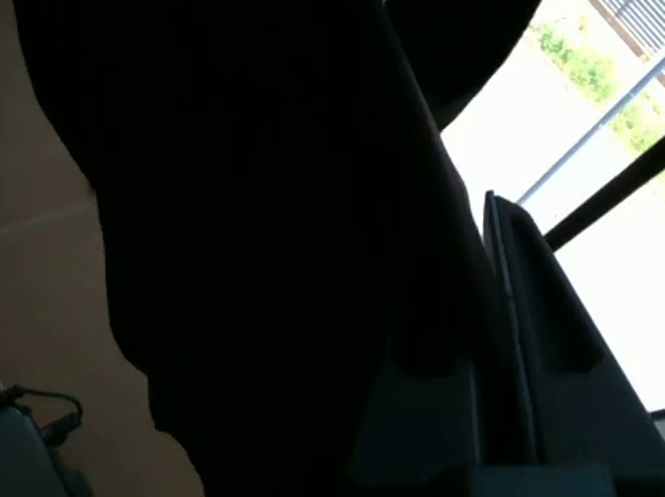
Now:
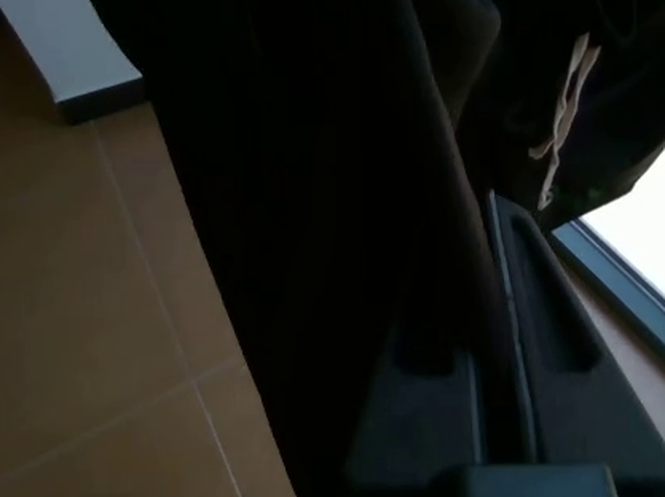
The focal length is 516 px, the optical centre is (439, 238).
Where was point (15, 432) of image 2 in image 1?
out of view
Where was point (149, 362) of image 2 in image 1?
out of view
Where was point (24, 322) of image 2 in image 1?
out of view
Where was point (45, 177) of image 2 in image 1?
out of view
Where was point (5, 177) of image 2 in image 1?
out of view
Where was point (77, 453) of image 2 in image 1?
out of view
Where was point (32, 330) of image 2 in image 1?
out of view
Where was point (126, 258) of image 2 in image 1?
out of view
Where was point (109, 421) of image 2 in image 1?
out of view
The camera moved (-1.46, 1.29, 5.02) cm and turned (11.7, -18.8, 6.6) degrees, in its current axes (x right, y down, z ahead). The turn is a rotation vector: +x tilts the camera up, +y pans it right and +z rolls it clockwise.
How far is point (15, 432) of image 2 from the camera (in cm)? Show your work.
Match in image 1: out of view, so can't triangulate
Depth by eye ≈ 102.9 cm
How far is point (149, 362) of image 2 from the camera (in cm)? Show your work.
Match in image 1: out of view, so can't triangulate
Depth by eye ≈ 114.2 cm
